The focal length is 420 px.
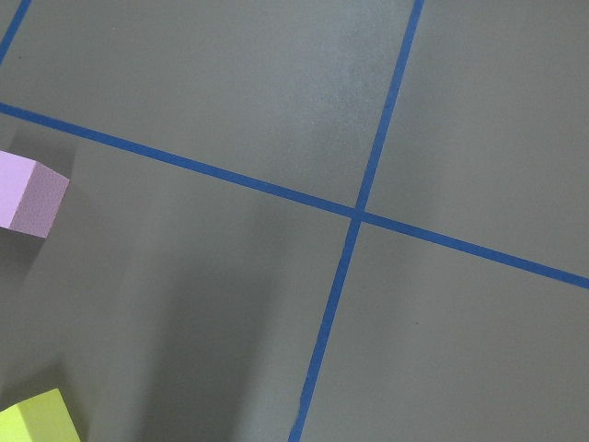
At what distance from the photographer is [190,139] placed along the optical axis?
1.398 feet

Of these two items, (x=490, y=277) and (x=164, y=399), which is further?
(x=490, y=277)

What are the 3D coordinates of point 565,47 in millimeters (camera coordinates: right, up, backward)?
(293, 186, -456)

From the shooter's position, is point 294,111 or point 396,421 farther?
point 294,111

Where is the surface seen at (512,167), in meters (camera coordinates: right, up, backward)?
(0.221, 0.053, -0.430)

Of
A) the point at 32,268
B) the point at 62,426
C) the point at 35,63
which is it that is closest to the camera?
the point at 62,426

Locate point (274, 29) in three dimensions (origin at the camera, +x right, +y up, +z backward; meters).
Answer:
(-0.021, 0.201, -0.450)

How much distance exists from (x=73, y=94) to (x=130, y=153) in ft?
0.288

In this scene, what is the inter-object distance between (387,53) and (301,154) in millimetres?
145

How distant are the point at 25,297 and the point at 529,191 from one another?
49.9 centimetres

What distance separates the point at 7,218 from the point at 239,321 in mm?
213

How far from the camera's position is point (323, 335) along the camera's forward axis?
396mm

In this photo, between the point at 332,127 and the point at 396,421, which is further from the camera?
the point at 332,127

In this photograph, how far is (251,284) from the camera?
1.320 ft

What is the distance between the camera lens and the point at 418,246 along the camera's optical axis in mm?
414

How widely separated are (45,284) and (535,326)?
1.523 ft

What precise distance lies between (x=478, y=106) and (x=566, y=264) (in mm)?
181

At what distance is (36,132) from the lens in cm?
42.3

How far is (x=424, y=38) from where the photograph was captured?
0.453 meters

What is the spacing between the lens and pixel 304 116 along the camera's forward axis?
1.423 feet

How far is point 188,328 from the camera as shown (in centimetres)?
39.4

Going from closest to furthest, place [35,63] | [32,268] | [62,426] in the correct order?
[62,426], [32,268], [35,63]

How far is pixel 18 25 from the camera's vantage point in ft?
1.454
